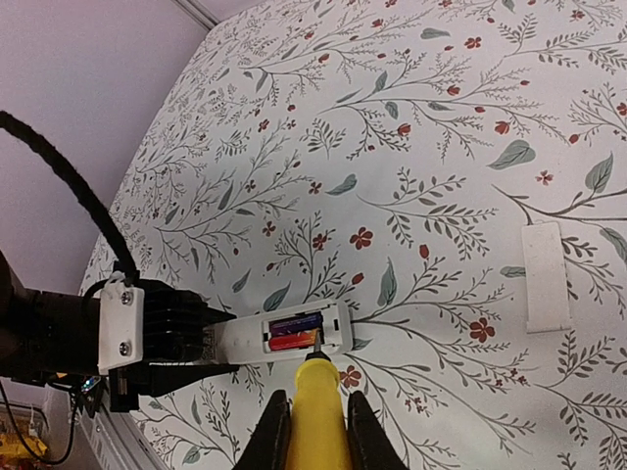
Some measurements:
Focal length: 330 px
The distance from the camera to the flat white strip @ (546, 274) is 15 cm.
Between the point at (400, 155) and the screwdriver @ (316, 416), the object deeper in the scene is the point at (400, 155).
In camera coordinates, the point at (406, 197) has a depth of 23 cm.
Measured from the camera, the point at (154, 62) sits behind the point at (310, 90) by 29 cm.
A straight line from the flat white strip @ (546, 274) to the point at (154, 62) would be 80 cm long.
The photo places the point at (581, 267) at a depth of 14 cm.
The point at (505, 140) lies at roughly 20 cm from the camera.
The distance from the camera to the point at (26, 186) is 48 cm.
